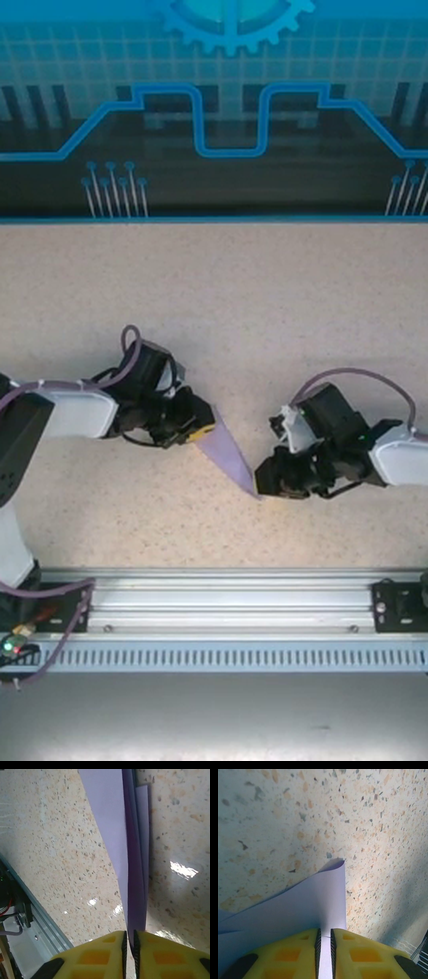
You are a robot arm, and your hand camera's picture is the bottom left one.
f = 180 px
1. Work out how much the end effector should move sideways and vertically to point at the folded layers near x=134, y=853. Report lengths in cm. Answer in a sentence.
Lining the jaws up with the folded layers near x=134, y=853 requires a translation of 0.2 cm right and 4.0 cm up.
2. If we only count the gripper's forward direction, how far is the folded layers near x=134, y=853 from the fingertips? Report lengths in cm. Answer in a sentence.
The folded layers near x=134, y=853 lies ahead of the gripper tips, along the gripper axis, by 2.0 cm.
